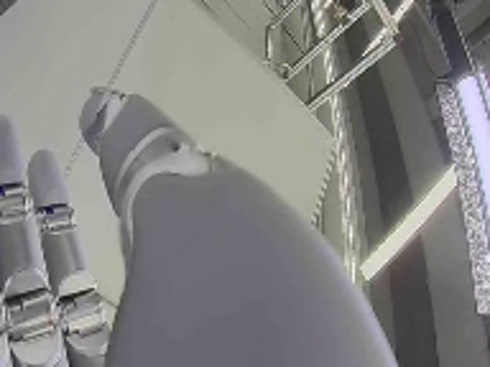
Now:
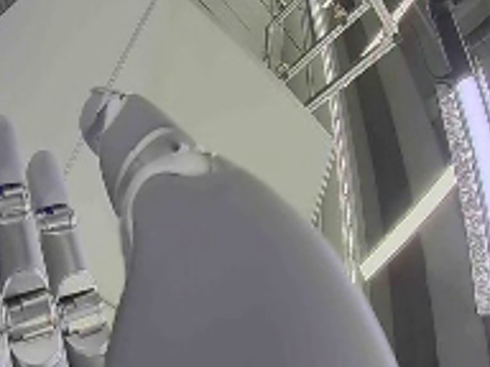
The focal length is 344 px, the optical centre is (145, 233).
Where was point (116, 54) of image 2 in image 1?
[117, 54]
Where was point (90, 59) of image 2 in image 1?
[91, 59]
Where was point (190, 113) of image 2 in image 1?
[189, 113]
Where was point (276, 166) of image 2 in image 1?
[277, 166]
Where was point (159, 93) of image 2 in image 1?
[159, 92]
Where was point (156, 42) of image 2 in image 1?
[157, 41]
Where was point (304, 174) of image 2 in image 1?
[305, 175]
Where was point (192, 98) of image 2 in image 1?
[193, 97]
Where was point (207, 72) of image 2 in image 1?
[208, 72]
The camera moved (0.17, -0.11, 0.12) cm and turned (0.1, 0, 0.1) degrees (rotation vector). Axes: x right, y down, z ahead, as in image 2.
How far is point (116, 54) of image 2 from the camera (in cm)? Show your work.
Match in image 1: (117, 54)
Lens distortion: too large to triangulate
Depth by eye: about 98.1 cm
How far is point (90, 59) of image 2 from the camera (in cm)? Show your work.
Match in image 1: (91, 59)
Lens distortion: too large to triangulate
Depth by eye: about 95.3 cm
